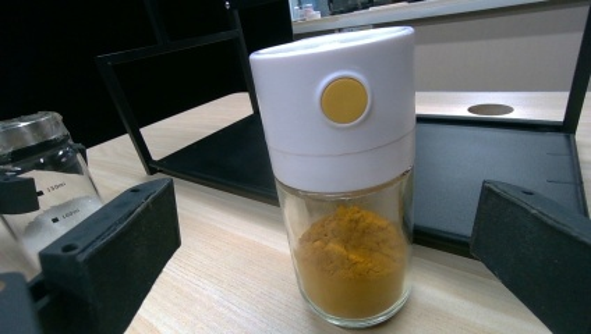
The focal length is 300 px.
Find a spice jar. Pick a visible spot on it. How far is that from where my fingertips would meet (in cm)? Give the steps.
Where the fingertips would meet: at (319, 184), depth ≈ 11.2 cm
Spice jar: at (335, 80), depth ≈ 9.9 cm
Forward = object depth - fingertip depth = 9.9 - 11.2 = -1.3 cm
Right of the fingertips ≈ 0.4 cm
Down from the fingertips ≈ -3.5 cm
Straight-line distance = sqrt(forward^2 + right^2 + down^2) = sqrt((-1.3)^2 + 0.4^2 + (-3.5)^2) = 3.8 cm
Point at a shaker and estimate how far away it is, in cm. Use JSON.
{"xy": [50, 198], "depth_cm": 22.4}
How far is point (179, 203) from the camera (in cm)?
30.7
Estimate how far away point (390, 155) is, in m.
0.115
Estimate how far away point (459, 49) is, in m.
1.429
